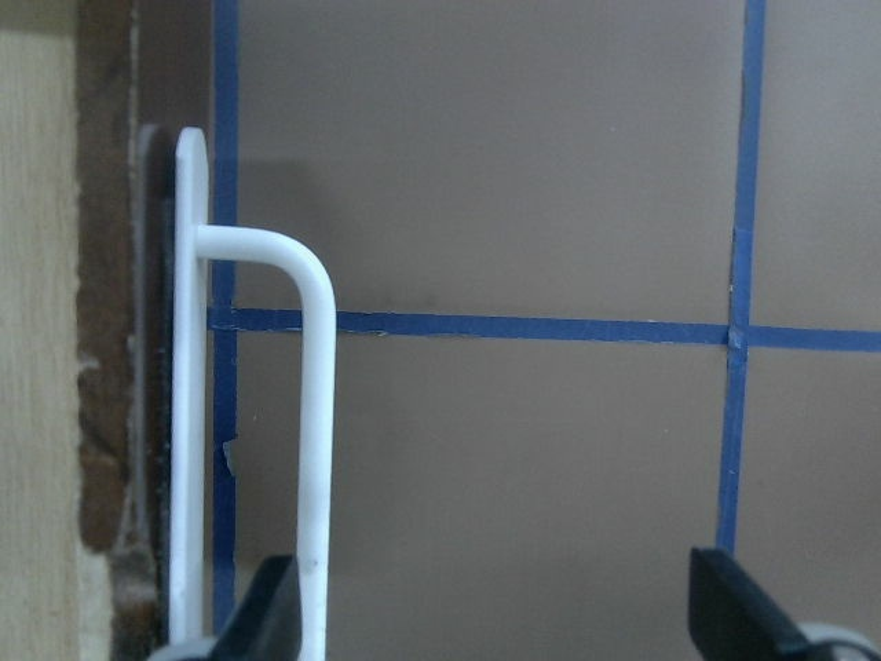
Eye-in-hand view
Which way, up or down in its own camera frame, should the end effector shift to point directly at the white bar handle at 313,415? up
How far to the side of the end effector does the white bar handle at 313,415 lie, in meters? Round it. 0.04m to the left
